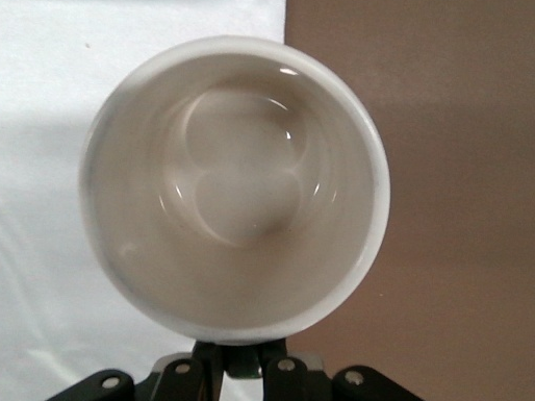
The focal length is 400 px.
<question>Does the cup appear to the left or to the right of the cloth at x=45, y=20 in the frame?</question>
<answer>Right.</answer>
<question>Destination is the cloth at x=45, y=20. Moving the cup there: closer to the camera or farther from the camera?</question>
<answer>Farther.</answer>
<question>Is the 20 cm finger gap too small to fit the cup? Reply YES or NO.</question>
<answer>NO.</answer>
<question>is the cup down or up from the cloth at x=45, y=20 in the frame</question>
<answer>Down.</answer>
